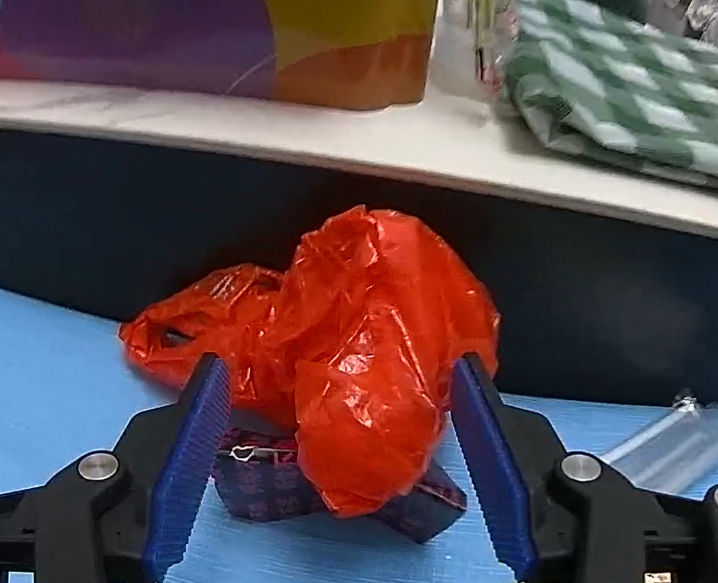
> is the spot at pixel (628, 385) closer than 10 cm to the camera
nope
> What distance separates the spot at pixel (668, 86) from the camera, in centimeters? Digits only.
26.3
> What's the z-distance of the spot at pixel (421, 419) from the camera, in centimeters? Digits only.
12.6
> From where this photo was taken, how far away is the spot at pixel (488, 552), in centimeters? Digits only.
17.3
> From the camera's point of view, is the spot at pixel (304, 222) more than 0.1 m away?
yep
